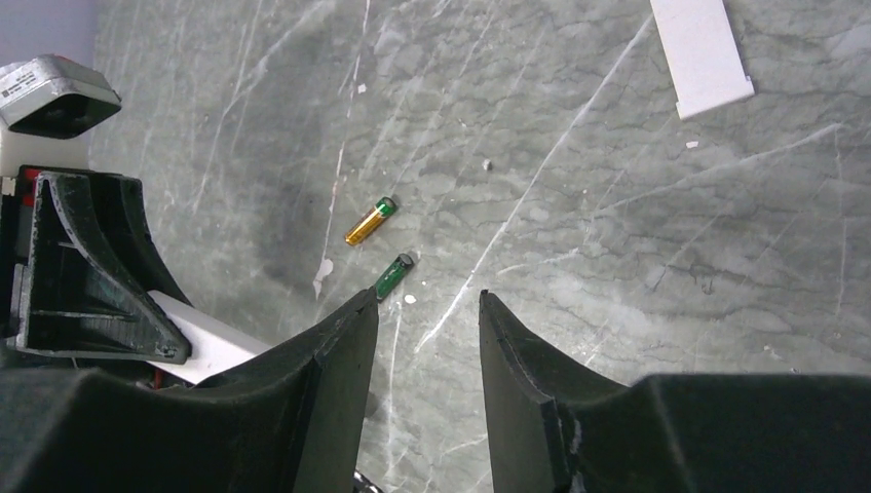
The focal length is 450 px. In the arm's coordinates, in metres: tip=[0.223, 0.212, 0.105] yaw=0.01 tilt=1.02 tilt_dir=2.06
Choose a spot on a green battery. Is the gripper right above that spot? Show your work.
Green battery: at (404, 262)
Spot straight below the gripper: (545, 279)
Offset right in the picture ≈ -0.087 m
Offset up in the picture ≈ 0.007 m
Picture right, in the arm's axes = (cos(yaw), sin(yaw)) = (cos(0.01), sin(0.01)) = (1.000, 0.010)
Picture up, in the arm's axes = (-sin(yaw), cos(yaw)) = (-0.010, 1.000)
Move = offset right × picture right + offset up × picture up = -0.087 × (1.000, 0.010) + 0.007 × (-0.010, 1.000) = (-0.087, 0.006) m
Goal = tip + move = (0.223, 0.212) + (-0.087, 0.006) = (0.136, 0.218) m
Length of the move = √((-0.087)² + 0.006²) = 0.087 m
Lined up (within 0.02 m)? 0.087 ≥ 0.02, so no
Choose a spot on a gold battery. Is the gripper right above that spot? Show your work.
Gold battery: at (382, 211)
Spot straight below the gripper: (545, 279)
Offset right in the picture ≈ -0.103 m
Offset up in the picture ≈ 0.038 m
Picture right, in the arm's axes = (cos(yaw), sin(yaw)) = (cos(0.01), sin(0.01)) = (1.000, 0.010)
Picture up, in the arm's axes = (-sin(yaw), cos(yaw)) = (-0.010, 1.000)
Move = offset right × picture right + offset up × picture up = -0.103 × (1.000, 0.010) + 0.038 × (-0.010, 1.000) = (-0.103, 0.037) m
Goal = tip + move = (0.223, 0.212) + (-0.103, 0.037) = (0.120, 0.249) m
Length of the move = √((-0.103)² + 0.037²) = 0.109 m
Lined up (within 0.02 m)? 0.109 ≥ 0.02, so no
